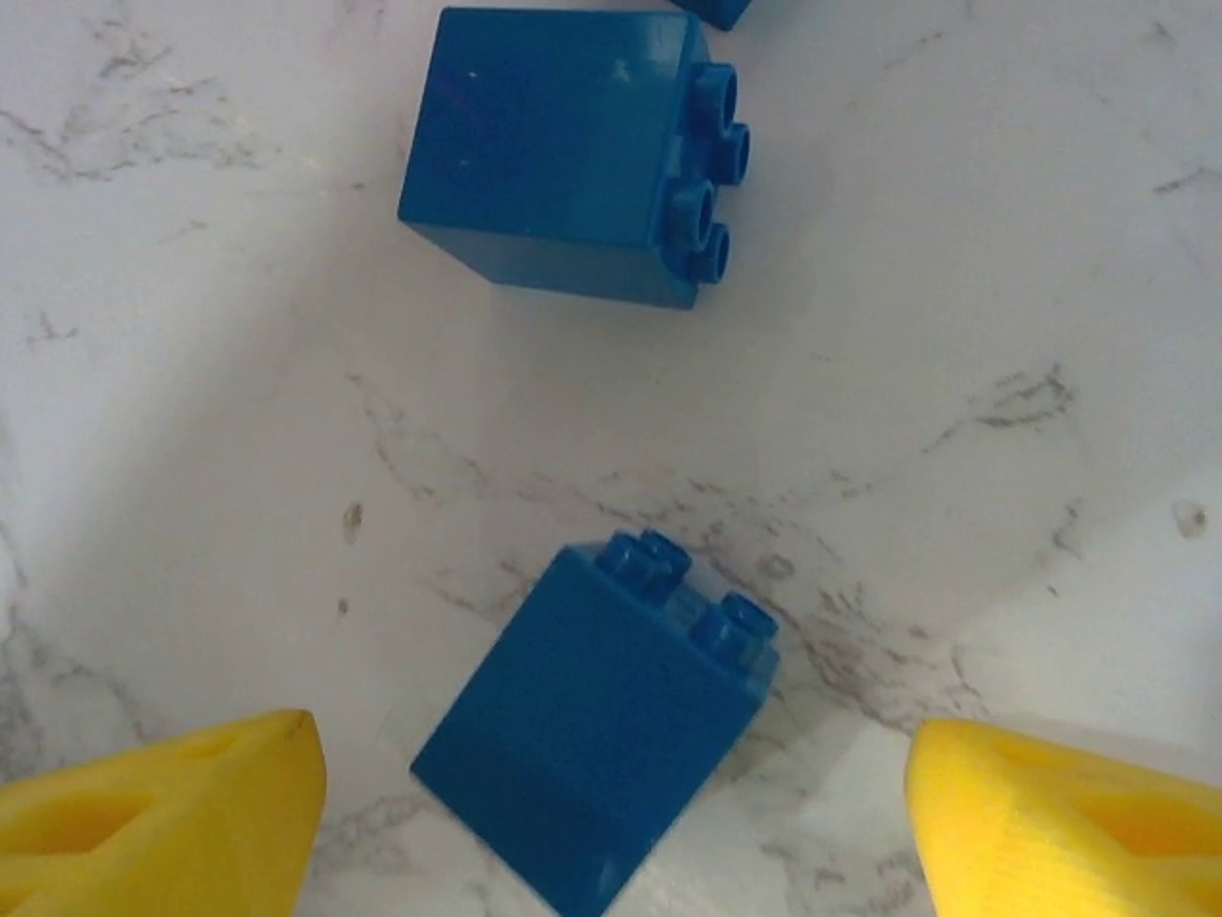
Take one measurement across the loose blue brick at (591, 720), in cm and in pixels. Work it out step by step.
Actual size ≈ 4.5 cm
Opposite edges: (495, 850), (695, 582)
Size in the image = √((695 - 495)² + (850 - 582)²) = 334 px
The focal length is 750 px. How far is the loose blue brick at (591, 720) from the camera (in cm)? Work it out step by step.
Distance from the camera = focal length · actual size / size in the image = 750 · 4.5 / 334 = 10.1 cm
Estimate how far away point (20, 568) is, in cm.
16.6
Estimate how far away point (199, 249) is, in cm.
15.7
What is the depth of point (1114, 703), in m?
0.10
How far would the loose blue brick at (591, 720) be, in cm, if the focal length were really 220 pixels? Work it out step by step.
Distance from the camera = focal length · actual size / size in the image = 220 · 4.5 / 334 = 3.0 cm
